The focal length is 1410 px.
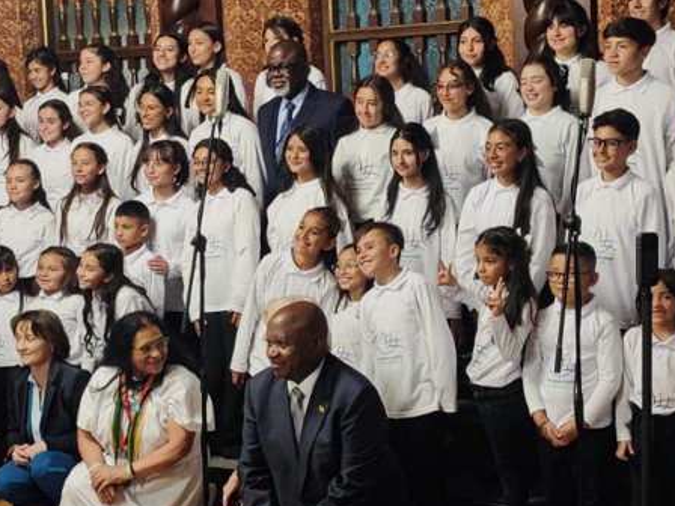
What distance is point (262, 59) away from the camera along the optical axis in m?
8.28

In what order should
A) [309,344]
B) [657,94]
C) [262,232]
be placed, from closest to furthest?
[309,344] → [657,94] → [262,232]

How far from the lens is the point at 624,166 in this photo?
4.80 meters

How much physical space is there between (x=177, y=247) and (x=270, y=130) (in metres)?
0.70

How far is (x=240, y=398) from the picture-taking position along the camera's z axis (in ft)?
18.8

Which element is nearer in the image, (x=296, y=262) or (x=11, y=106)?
(x=296, y=262)

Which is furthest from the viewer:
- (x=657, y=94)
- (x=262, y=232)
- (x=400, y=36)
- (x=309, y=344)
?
(x=400, y=36)

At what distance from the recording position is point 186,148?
6.21m

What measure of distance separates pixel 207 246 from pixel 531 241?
4.93 feet

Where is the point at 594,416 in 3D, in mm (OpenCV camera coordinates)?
(837, 533, 4585)

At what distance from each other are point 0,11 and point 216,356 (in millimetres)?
4465

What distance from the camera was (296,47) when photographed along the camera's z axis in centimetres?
609

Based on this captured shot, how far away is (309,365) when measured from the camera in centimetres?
423

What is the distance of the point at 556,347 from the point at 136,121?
3.14 m

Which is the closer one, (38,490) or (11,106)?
(38,490)

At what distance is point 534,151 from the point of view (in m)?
5.14

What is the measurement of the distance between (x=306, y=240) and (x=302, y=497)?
1121 mm

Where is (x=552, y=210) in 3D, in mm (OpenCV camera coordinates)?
(763, -152, 5002)

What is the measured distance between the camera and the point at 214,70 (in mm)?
6730

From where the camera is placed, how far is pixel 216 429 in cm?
576

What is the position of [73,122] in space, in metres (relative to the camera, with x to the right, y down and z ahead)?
(-1.27, -0.63, 6.81)

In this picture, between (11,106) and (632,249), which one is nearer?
(632,249)

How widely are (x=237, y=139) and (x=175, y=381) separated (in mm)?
1513
